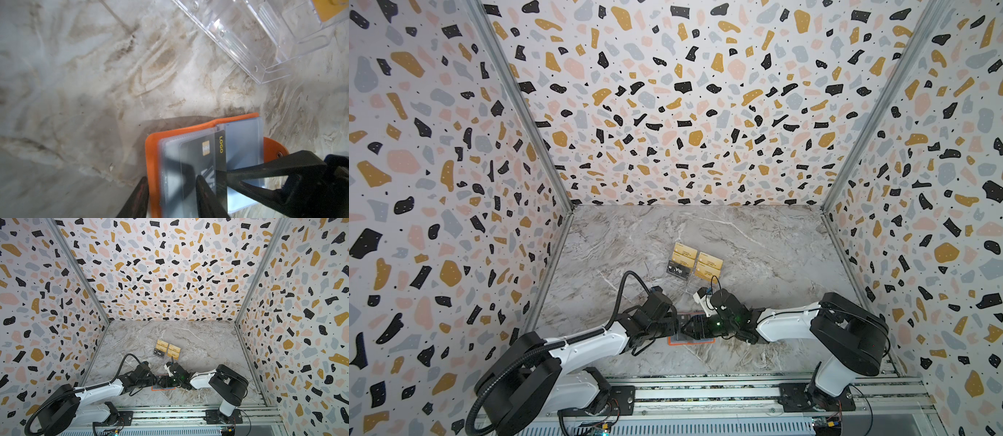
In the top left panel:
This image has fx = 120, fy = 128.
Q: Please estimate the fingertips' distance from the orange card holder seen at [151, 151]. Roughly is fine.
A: Close to 28 millimetres.
